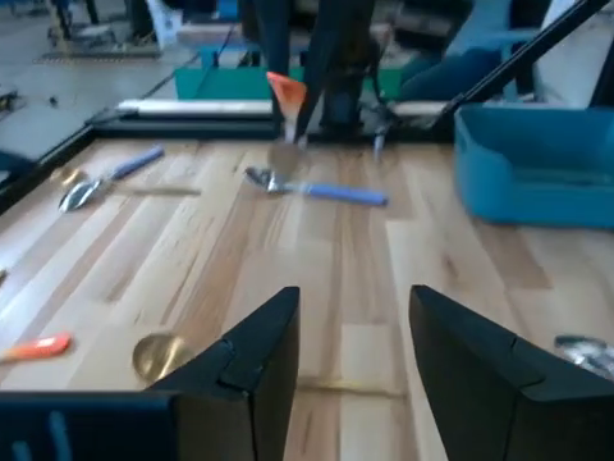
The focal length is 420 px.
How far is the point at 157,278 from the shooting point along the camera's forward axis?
14.19 inches

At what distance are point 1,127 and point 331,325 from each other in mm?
3715

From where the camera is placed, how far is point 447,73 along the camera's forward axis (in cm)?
169.7

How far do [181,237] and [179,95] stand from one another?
1377 millimetres

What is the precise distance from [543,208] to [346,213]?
193 millimetres

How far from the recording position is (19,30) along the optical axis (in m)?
5.468

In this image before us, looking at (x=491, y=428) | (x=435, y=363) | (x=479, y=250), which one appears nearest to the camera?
(x=491, y=428)

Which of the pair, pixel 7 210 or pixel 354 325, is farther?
pixel 7 210

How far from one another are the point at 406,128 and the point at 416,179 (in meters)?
0.118

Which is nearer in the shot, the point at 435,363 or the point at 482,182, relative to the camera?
the point at 435,363

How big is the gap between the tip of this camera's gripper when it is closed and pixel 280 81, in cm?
15.5

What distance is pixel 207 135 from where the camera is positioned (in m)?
0.615

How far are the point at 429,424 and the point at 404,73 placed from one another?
1.695 meters

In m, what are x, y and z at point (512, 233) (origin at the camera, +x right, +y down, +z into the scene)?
(0.204, 0.003, 0.402)

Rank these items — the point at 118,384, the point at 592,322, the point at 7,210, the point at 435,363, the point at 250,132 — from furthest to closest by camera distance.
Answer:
the point at 250,132
the point at 7,210
the point at 592,322
the point at 118,384
the point at 435,363

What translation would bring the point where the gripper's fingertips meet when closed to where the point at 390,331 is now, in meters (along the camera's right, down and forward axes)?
(0.048, 0.054, 0.195)

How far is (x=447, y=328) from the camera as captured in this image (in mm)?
80

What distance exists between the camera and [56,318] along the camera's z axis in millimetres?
324

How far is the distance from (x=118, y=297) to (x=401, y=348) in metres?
0.228

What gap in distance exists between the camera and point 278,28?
22.8 centimetres

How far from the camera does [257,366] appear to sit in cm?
6.4

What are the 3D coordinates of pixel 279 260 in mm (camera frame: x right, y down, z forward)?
(-24, 27, 378)

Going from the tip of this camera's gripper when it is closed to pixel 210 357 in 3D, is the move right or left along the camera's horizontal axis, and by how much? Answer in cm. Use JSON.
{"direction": "left", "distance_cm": 2.9}

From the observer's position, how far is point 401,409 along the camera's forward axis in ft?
0.824

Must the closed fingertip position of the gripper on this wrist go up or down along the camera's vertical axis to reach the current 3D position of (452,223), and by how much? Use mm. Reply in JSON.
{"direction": "up", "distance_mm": 27}

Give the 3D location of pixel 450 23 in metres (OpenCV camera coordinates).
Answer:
(0.086, -0.124, 0.244)
